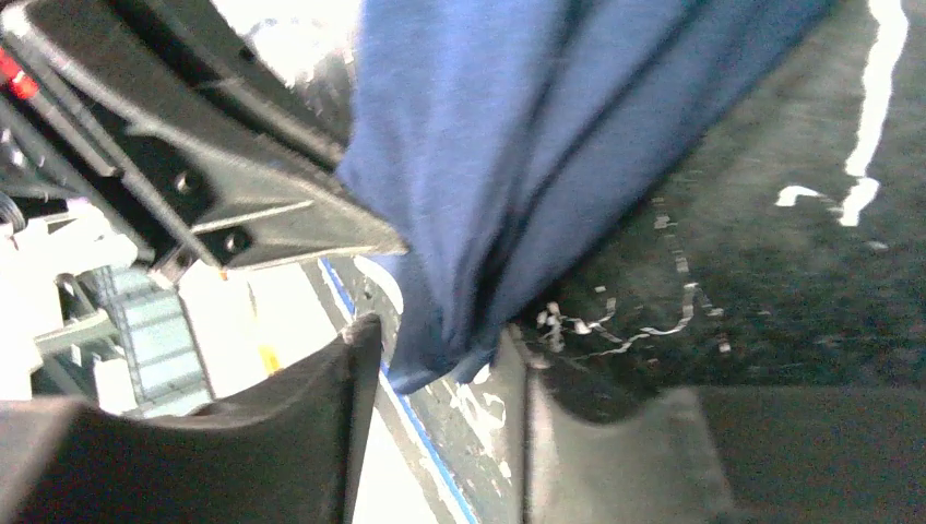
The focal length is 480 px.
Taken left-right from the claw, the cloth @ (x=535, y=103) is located 0.9 inches to the right.
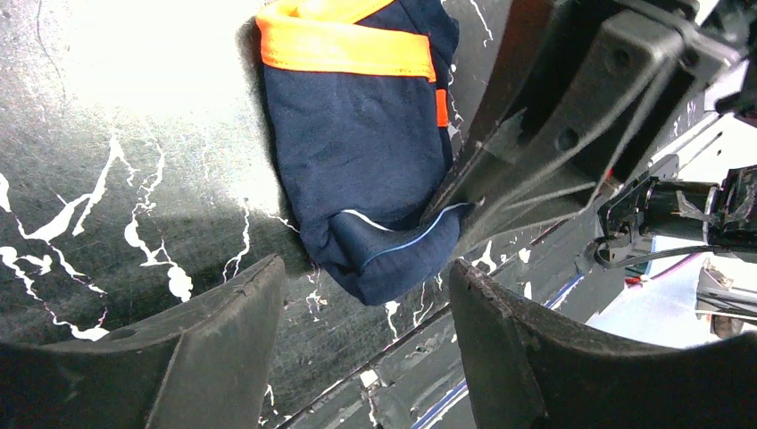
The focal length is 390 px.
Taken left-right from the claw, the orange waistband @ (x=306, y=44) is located 0.9 inches to the left.
